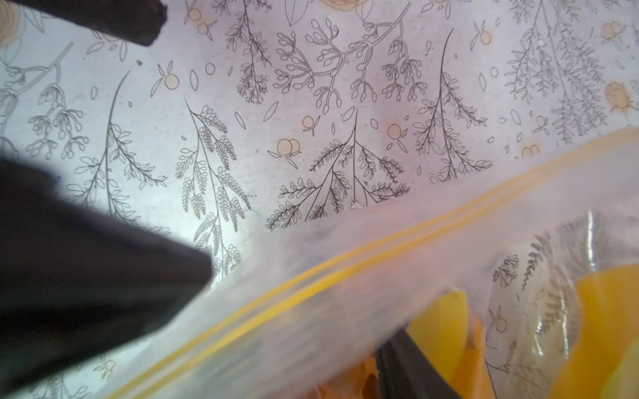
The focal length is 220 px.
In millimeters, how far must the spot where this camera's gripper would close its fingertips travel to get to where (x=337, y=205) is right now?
62

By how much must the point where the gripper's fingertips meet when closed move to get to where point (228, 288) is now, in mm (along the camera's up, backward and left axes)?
(1, -31, 50)

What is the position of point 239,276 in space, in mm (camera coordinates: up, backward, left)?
(-43, -128, 43)

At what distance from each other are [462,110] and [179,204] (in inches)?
7.26

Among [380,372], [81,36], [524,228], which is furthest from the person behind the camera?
[524,228]

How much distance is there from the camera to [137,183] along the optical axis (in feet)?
0.412

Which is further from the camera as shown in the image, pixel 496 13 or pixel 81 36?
pixel 496 13

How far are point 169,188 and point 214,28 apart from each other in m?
0.092

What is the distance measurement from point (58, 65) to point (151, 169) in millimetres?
73

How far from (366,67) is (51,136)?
184 mm

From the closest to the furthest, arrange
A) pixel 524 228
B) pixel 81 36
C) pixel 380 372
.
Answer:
pixel 380 372 → pixel 81 36 → pixel 524 228

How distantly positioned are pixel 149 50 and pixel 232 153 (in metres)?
0.072

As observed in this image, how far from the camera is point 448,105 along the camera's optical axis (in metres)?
0.147

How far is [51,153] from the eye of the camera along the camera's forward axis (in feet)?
0.399

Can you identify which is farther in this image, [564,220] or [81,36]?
[564,220]

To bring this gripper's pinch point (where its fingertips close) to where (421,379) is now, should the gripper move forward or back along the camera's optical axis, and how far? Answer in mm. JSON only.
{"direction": "back", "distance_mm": 34}

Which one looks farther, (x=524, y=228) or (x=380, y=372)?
(x=524, y=228)

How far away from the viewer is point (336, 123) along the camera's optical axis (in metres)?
0.139

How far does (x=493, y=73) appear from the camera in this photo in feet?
0.495

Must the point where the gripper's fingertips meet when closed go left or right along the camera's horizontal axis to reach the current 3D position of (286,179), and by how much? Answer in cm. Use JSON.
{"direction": "left", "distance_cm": 1.8}

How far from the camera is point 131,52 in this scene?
128 millimetres

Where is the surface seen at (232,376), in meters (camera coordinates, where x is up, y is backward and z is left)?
(-0.053, -0.070, 0.026)

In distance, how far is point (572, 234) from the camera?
0.152 m

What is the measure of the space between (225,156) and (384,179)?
9.7 centimetres

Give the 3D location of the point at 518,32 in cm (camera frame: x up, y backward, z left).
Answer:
(10.5, -15.4, -14.0)

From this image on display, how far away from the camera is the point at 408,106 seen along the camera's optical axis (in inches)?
5.66

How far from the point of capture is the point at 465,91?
14.8 centimetres
